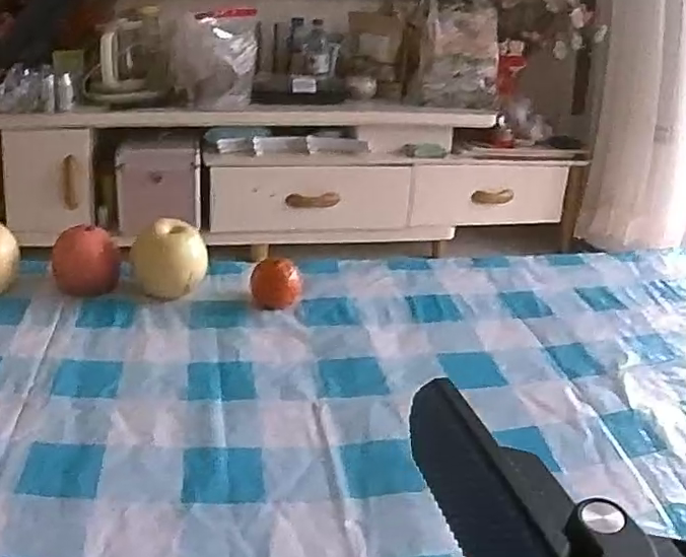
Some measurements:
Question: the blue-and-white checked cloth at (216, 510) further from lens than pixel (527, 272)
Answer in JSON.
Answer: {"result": false}

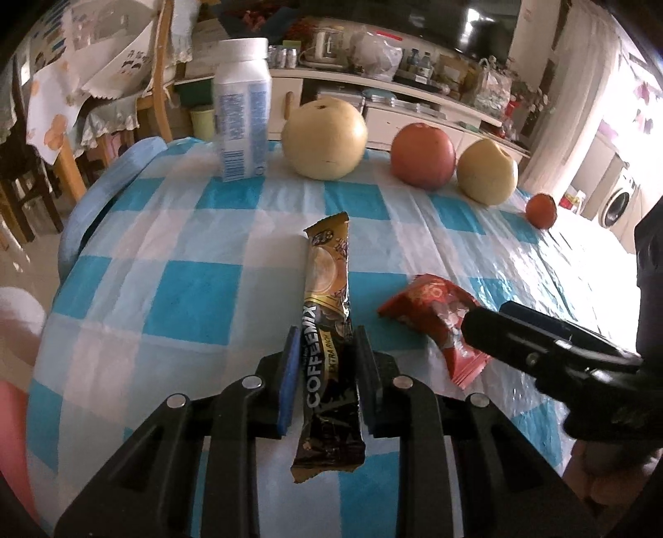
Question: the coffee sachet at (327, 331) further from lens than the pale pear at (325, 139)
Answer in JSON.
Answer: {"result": false}

